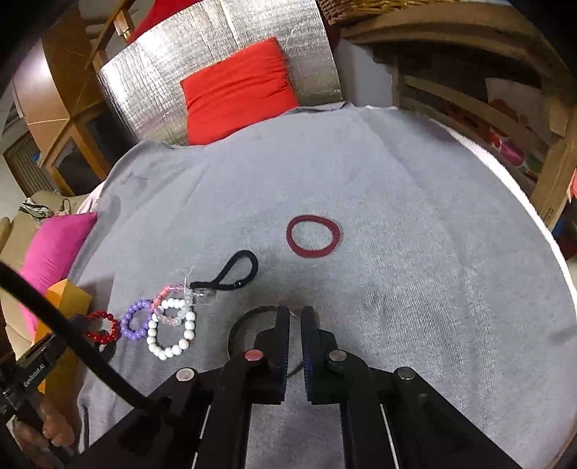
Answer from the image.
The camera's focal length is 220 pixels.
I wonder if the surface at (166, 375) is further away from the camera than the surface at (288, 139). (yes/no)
no
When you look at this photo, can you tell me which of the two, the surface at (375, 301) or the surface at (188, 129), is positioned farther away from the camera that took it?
the surface at (188, 129)
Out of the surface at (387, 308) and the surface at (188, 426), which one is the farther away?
the surface at (387, 308)
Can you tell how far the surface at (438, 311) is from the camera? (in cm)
14.5 cm
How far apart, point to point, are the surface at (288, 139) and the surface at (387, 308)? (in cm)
36.5 cm
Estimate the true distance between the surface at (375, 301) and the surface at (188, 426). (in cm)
15.6 cm
